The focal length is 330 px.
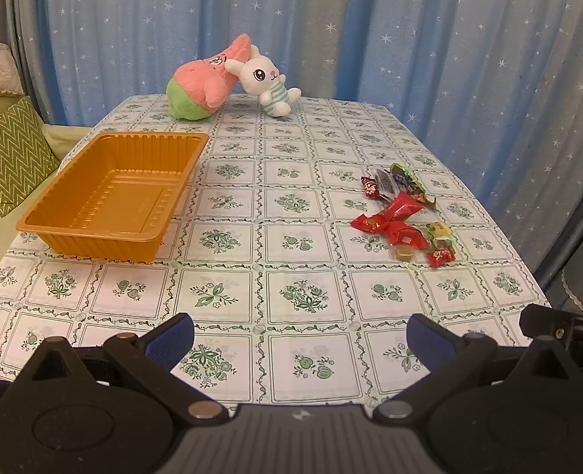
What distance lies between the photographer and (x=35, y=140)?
0.981m

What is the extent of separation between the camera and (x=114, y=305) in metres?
0.322

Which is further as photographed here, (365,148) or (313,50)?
(313,50)

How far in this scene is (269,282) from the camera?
0.376m

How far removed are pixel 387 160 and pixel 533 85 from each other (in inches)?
30.00

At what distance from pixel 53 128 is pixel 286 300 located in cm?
134.3

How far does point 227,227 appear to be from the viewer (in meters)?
0.441

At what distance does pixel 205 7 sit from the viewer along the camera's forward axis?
0.882m

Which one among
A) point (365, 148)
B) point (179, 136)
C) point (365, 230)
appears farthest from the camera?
point (365, 148)

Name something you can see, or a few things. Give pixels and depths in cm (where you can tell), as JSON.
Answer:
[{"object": "empty orange plastic tray", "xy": [109, 197], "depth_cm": 46.3}, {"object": "green zigzag cushion", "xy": [5, 153]}, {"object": "green floral tablecloth", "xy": [293, 240], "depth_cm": 43.3}, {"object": "white bunny plush", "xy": [266, 81], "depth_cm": 69.1}, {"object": "pink plush", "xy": [205, 83], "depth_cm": 63.3}]

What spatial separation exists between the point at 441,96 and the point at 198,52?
84.5 cm

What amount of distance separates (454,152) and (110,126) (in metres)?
1.076

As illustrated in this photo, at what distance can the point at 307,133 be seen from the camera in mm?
693

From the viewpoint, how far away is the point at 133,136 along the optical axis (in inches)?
19.68

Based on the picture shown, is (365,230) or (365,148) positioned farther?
(365,148)

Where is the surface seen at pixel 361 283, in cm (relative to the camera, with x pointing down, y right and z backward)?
(5.6, 8.4, -38.5)

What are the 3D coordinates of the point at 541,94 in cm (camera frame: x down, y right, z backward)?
(-51.7, 89.5, -83.1)

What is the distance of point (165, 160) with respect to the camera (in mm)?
522
